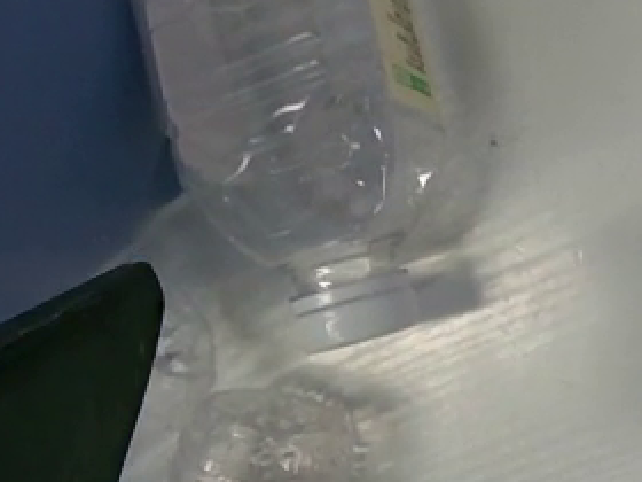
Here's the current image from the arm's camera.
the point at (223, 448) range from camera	30.8 centimeters.
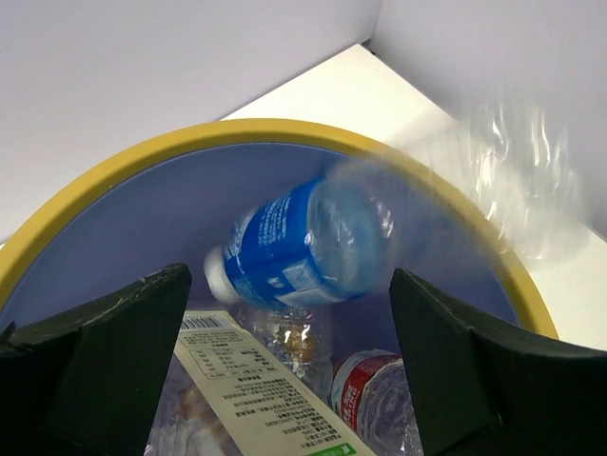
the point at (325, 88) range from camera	58.2 centimeters.
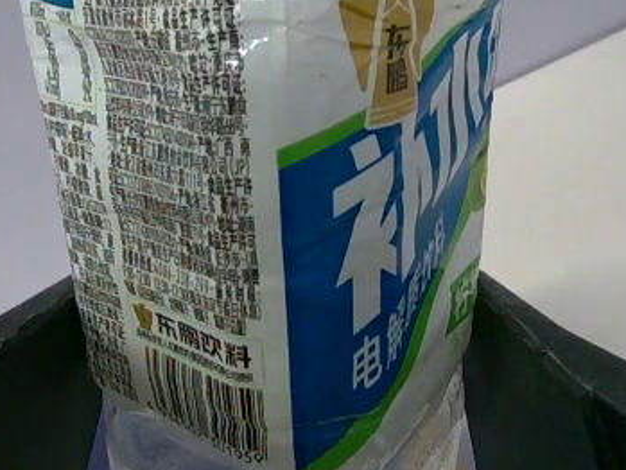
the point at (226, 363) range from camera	9.7 centimeters.
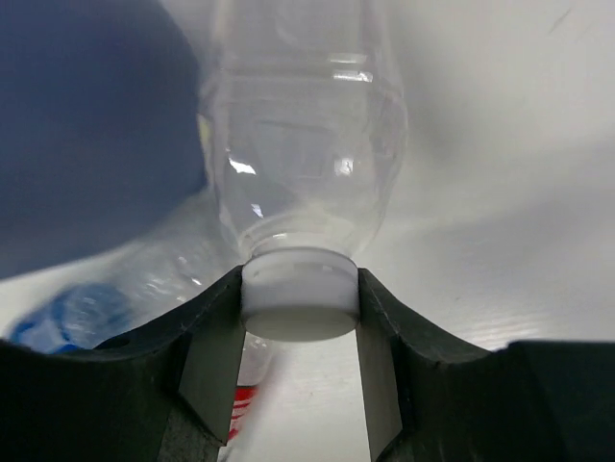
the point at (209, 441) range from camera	9.5 centimeters.
